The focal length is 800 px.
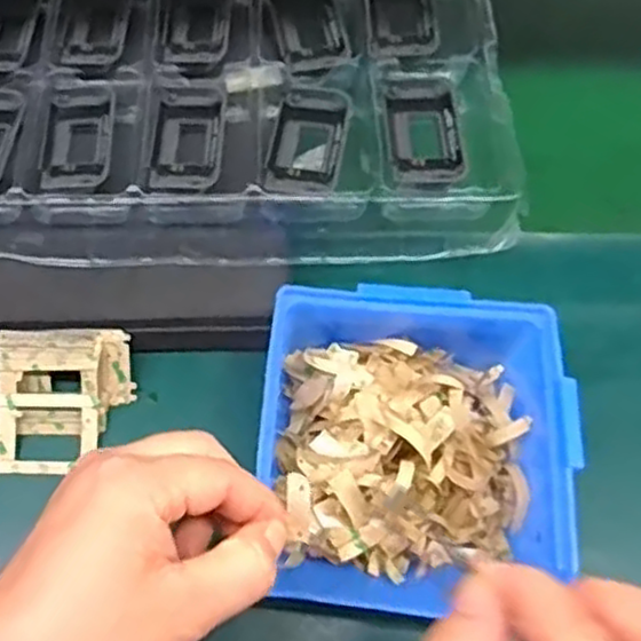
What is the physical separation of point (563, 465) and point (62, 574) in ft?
0.681

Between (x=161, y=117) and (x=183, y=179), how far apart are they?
0.154ft

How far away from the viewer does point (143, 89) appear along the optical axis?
1.444 feet

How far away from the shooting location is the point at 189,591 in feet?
0.818

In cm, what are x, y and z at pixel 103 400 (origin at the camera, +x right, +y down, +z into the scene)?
(-11.2, 4.1, 39.5)

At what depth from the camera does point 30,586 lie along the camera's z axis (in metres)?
0.237

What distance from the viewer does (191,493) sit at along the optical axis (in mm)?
264

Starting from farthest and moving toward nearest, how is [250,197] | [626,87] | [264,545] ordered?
[626,87]
[250,197]
[264,545]

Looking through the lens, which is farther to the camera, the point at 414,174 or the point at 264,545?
the point at 414,174

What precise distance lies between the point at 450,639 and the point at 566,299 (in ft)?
0.781

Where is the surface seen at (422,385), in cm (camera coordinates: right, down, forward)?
(4.4, 3.0, 38.0)

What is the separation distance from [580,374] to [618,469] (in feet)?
0.156

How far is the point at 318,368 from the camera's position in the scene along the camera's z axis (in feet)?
1.259

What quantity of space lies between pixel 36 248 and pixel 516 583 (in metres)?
0.287

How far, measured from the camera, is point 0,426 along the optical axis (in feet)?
1.254

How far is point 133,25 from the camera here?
0.465m

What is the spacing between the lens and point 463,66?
45.7 centimetres

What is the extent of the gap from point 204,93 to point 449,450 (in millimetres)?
235

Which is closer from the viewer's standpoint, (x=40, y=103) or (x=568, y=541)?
(x=568, y=541)

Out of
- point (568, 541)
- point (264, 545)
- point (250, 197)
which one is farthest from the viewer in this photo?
point (250, 197)

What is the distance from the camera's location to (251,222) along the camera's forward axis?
16.49 inches

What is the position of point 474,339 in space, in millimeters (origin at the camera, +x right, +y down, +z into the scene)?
(69, 9, 396)

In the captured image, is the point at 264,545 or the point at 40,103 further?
the point at 40,103
